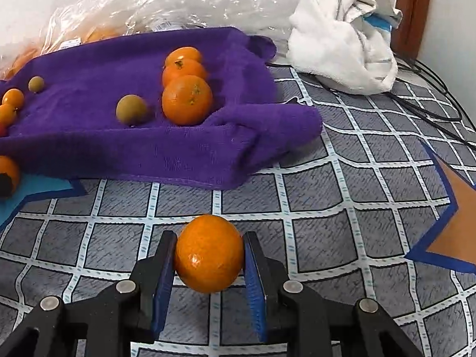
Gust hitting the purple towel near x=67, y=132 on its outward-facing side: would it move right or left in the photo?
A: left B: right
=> B
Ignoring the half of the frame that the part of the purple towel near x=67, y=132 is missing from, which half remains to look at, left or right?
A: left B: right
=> A
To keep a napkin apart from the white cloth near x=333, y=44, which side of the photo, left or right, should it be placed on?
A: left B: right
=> A
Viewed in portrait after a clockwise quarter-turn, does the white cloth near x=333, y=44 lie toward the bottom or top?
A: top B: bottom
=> B
